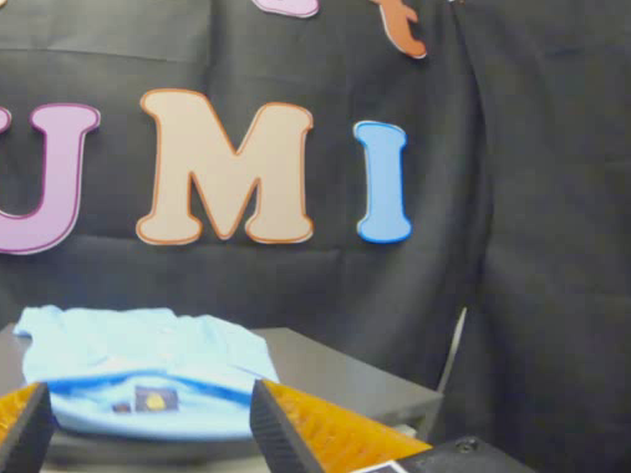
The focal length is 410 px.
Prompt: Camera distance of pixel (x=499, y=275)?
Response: about 1000 mm

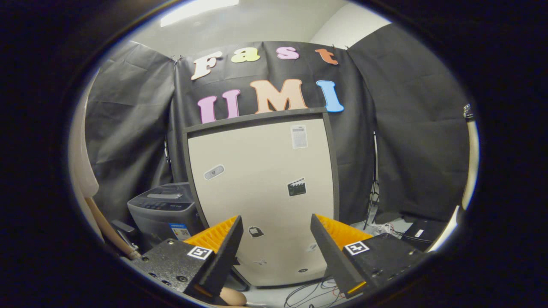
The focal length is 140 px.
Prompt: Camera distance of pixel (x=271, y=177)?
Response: about 307 mm

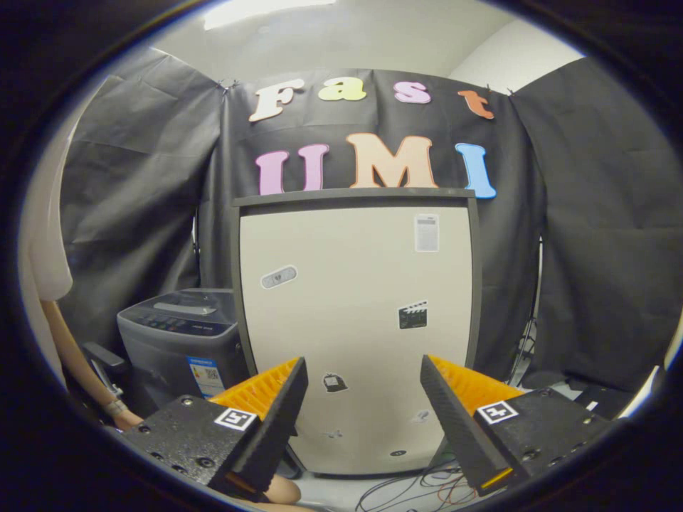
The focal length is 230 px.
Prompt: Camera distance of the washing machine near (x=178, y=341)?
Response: about 313 mm

